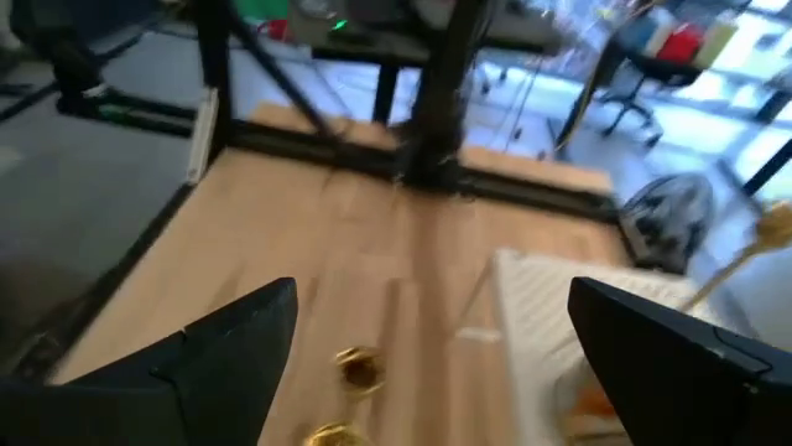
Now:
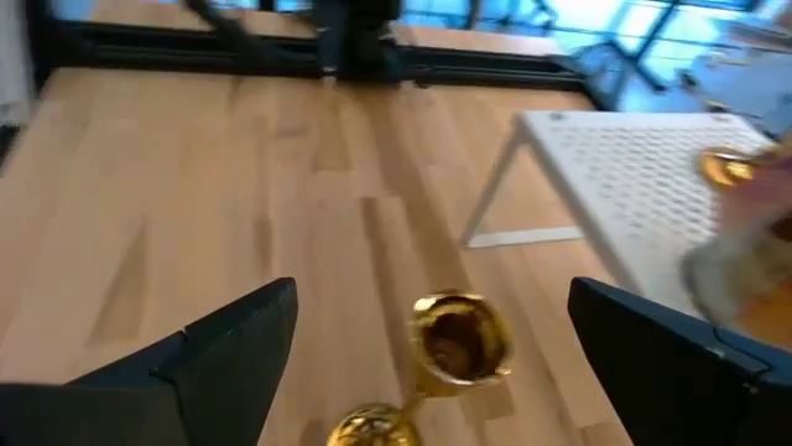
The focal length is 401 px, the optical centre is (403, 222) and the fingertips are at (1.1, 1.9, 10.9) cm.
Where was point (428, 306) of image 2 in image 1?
[345, 353]
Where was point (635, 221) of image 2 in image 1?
[535, 345]
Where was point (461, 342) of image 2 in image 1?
[365, 378]
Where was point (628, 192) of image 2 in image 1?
[542, 325]
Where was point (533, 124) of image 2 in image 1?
[499, 257]
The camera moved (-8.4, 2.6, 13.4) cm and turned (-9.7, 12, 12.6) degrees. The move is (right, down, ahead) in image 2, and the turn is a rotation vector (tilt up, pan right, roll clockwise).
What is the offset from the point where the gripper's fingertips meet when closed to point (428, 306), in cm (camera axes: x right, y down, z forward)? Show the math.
In image 1: (345, 353)
Lens distortion: small
With the camera's turn undone = (345, 353) rotated by (9.7, -12, -12.6) degrees = (284, 304)
Disparity in x = 284 - 428 = -144 px
Pixels from centre = 284 - 403 = -119 px
Depth = (focal length × move right - pixels from centre × move ahead) / disparity = (401 × (-8.4) - (-119) × 13.4) / (-144) = (-3368.4 - (-1594.6)) / (-144) = -1773.8 / (-144) = 12.3 cm
Right of the camera = (x - centre x) × depth / focal length = (428 - 403) × 12.3 / 401 = 0.8 cm
Down from the camera = (y - centre y) × depth / focal length = (306 - 222) × 12.3 / 401 = 2.6 cm
From the fingertips = (right, down, depth) - fingertips = (0.8, 2.6, 12.3) - (1.1, 1.9, 10.9) = (-0.3, 0.7, 1.4) cm
Would closing now pinch that exact spot? maybe
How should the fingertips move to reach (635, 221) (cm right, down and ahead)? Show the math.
In image 1: (535, 345)
Lens distortion: small
With the camera's turn undone = (535, 345) rotated by (9.7, -12, -12.6) degrees = (459, 250)
Disparity in x = 459 - 635 = -176 px
Pixels from centre = 459 - 403 = 56 px
Depth = (focal length × move right - pixels from centre × move ahead) / disparity = (401 × (-8.4) - 56 × 13.4) / (-176) = (-3368.4 - 750.4) / (-176) = -4118.8 / (-176) = 23.4 cm
Right of the camera = (x - centre x) × depth / focal length = (635 - 403) × 23.4 / 401 = 13.5 cm
Down from the camera = (y - centre y) × depth / focal length = (221 - 222) × 23.4 / 401 = -0.1 cm
From the fingertips = (right, down, depth) - fingertips = (13.5, -0.1, 23.4) - (1.1, 1.9, 10.9) = (12.4, -2.0, 12.5) cm
Would closing now pinch that exact spot? no
